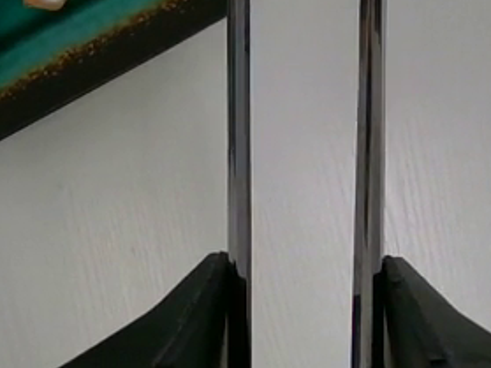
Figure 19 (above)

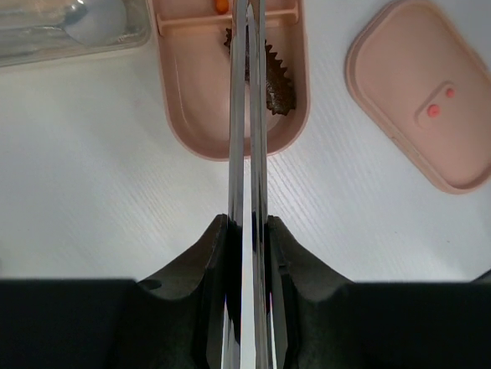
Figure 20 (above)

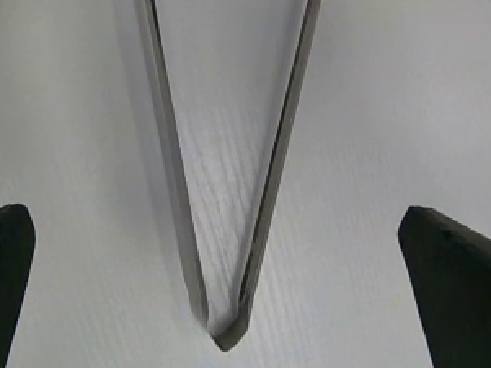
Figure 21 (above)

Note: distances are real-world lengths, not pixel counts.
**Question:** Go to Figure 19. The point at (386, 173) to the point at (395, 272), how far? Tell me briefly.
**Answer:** Best guess: 0.270 m.

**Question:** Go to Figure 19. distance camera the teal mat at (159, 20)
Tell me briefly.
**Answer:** Estimated at 0.371 m.

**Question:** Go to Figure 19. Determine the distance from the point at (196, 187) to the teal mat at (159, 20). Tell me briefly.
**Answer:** Looks like 0.094 m.

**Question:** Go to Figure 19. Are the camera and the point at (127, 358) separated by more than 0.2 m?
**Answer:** no

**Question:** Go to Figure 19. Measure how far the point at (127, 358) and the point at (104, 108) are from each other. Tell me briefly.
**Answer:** Roughly 0.316 m.

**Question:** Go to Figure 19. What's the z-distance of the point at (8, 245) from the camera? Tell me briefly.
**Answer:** The point at (8, 245) sits about 0.401 m away.

